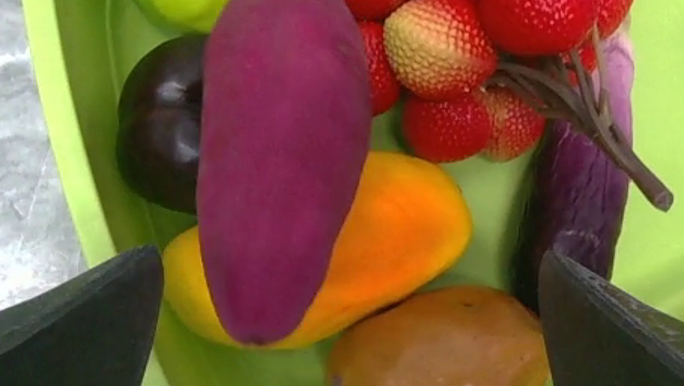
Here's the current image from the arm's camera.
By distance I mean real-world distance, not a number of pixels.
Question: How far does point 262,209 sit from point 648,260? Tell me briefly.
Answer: The distance of point 648,260 from point 262,209 is about 25.5 centimeters.

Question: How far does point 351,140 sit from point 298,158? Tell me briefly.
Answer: The distance of point 298,158 from point 351,140 is about 1.8 centimeters.

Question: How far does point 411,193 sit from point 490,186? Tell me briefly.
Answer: The distance of point 490,186 from point 411,193 is about 7.4 centimeters.

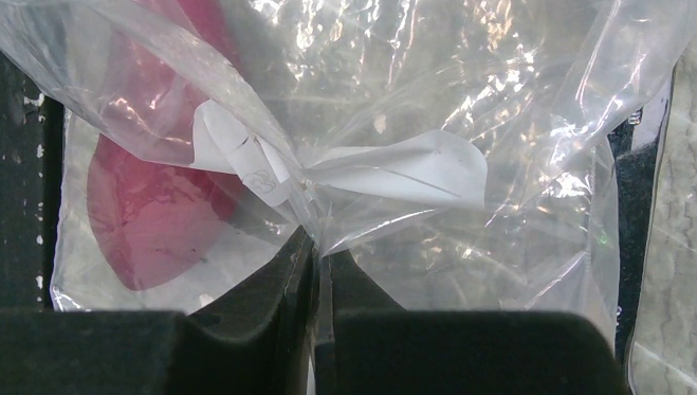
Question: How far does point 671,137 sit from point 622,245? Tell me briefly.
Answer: The distance of point 622,245 from point 671,137 is about 4.0 centimeters.

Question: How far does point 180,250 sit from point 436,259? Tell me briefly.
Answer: The distance of point 436,259 from point 180,250 is about 9.3 centimeters.

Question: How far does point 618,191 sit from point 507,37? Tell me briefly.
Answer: The distance of point 507,37 from point 618,191 is about 6.6 centimeters.

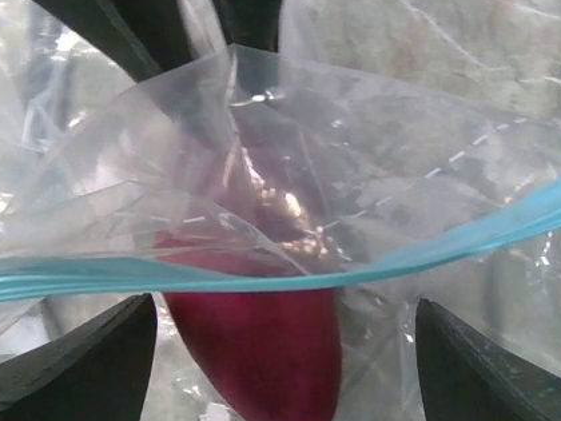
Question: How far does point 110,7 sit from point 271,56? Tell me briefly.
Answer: The distance of point 271,56 from point 110,7 is about 3.7 centimeters.

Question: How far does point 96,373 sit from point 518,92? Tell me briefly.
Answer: The distance of point 518,92 from point 96,373 is about 15.6 centimeters.

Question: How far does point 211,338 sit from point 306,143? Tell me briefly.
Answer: The distance of point 306,143 from point 211,338 is about 8.0 centimeters.

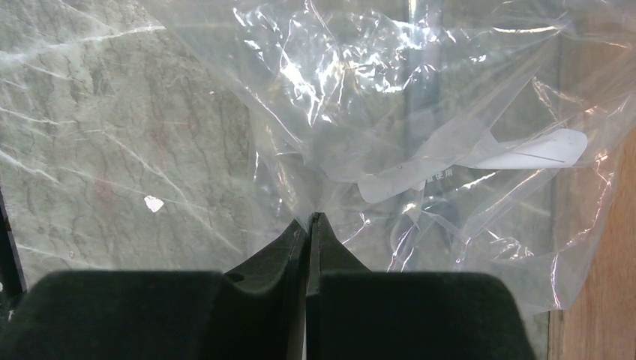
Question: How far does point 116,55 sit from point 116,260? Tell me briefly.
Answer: The distance of point 116,260 from point 116,55 is about 11.1 centimeters.

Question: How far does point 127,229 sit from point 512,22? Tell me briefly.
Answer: The distance of point 512,22 from point 127,229 is about 24.1 centimeters.

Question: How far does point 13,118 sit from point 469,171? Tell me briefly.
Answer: The distance of point 469,171 from point 13,118 is about 24.1 centimeters.

